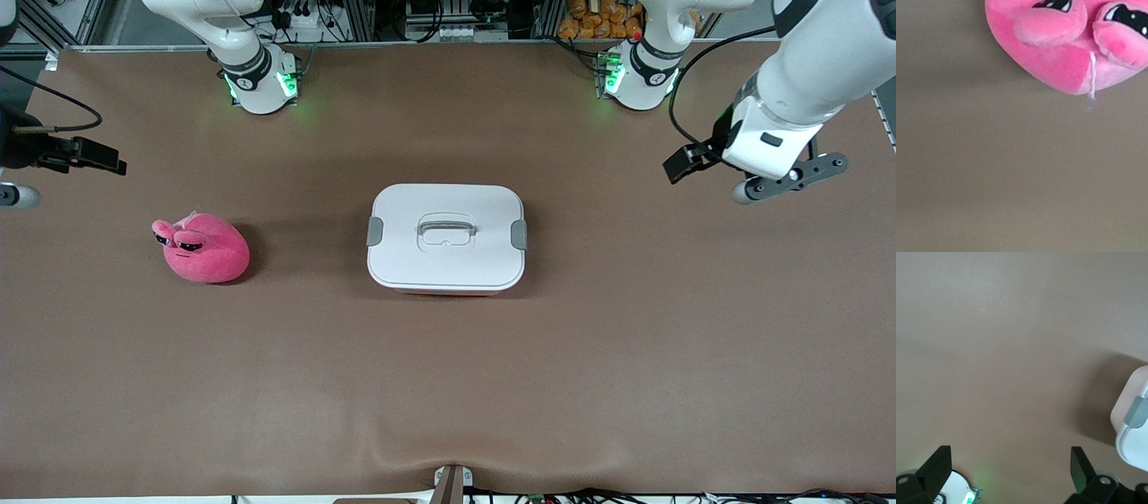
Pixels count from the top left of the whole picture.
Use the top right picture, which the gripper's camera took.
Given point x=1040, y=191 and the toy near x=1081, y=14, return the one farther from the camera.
point x=1040, y=191
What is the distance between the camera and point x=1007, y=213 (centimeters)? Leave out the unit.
67.4
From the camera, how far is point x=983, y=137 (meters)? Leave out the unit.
0.624
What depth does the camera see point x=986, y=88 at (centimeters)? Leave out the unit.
59.3
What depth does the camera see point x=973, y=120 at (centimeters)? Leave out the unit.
61.4
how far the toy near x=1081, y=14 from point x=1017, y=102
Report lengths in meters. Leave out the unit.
0.234
